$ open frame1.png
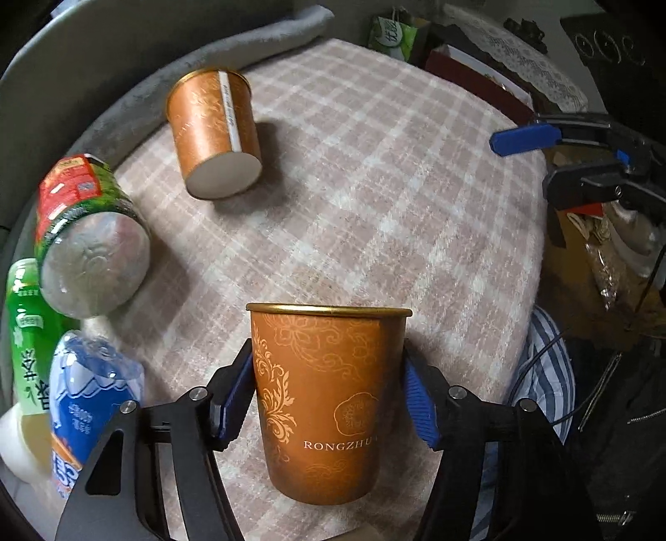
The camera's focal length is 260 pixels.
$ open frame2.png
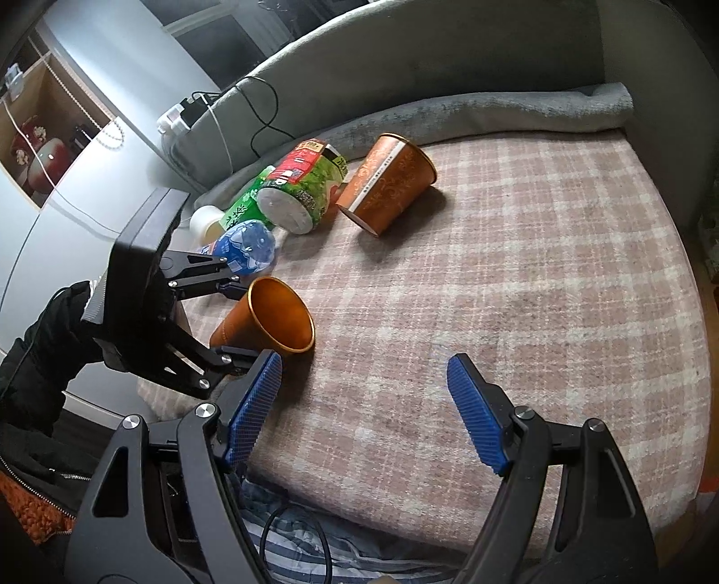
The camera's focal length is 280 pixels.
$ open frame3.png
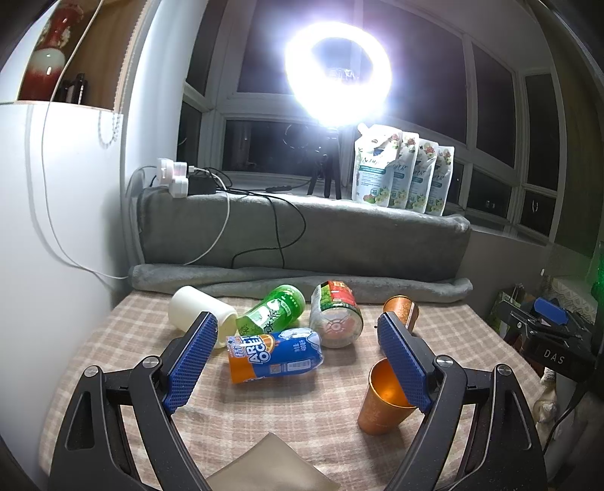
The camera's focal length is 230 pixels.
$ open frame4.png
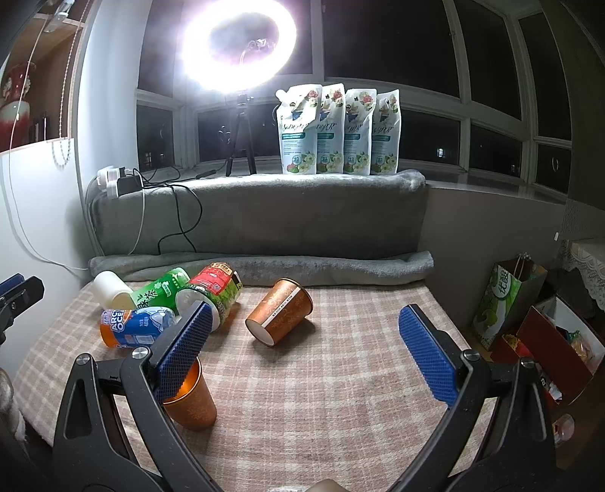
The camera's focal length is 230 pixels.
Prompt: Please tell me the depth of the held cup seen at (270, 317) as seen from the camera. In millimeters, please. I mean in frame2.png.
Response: About 235 mm from the camera.

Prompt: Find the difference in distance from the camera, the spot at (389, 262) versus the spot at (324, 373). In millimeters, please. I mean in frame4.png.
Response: 172 mm.

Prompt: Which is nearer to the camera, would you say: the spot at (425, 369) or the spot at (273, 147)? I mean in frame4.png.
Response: The spot at (425, 369) is nearer.

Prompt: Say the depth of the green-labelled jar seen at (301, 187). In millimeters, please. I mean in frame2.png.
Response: 273 mm, roughly.

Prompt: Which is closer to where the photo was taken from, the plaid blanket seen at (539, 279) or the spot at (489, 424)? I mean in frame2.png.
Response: The spot at (489, 424) is closest.

